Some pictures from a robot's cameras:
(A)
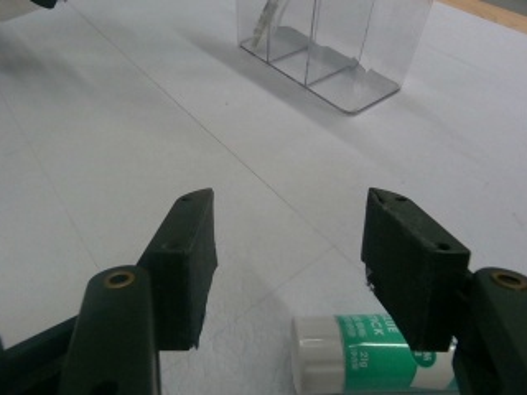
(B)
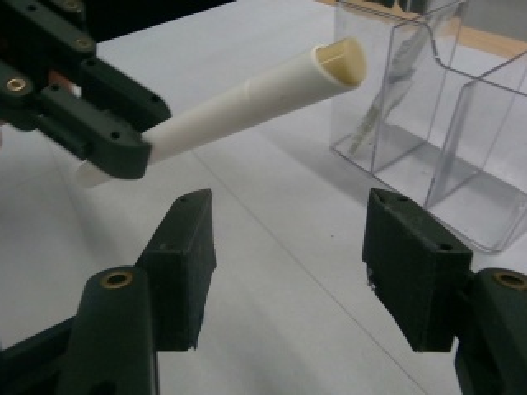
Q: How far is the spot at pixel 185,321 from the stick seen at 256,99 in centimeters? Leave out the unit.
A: 6.4
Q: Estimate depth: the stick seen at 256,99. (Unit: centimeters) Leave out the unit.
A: 10.4
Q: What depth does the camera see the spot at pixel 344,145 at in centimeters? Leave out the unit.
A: 24.6
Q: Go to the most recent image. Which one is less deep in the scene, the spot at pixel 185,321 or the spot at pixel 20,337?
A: spot at pixel 185,321
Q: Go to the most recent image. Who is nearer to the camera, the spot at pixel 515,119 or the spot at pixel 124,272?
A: spot at pixel 124,272
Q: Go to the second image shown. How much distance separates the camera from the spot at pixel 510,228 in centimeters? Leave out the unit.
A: 17.2
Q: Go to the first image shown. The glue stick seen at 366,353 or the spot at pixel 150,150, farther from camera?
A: spot at pixel 150,150
